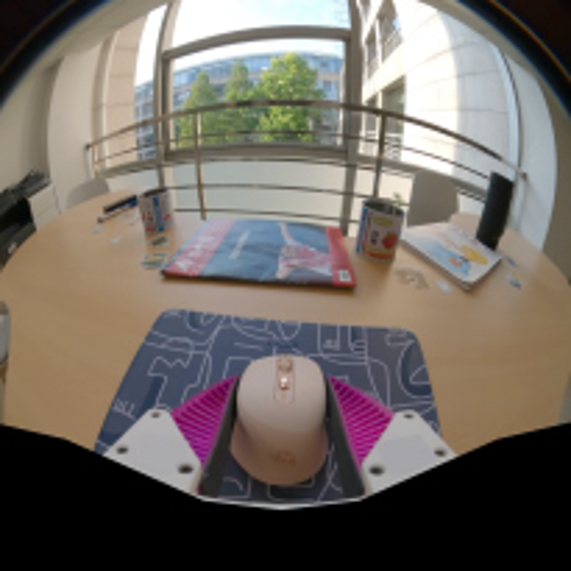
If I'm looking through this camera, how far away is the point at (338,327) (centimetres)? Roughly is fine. About 26 centimetres from the camera.
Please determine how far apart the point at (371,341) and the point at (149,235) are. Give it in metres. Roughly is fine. Best guess: 0.46 metres.
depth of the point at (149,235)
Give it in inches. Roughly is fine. The camera is 18 inches from the point at (149,235).
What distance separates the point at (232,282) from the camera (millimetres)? About 328 millimetres from the camera.
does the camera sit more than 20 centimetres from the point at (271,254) Yes.
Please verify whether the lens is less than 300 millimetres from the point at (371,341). Yes.
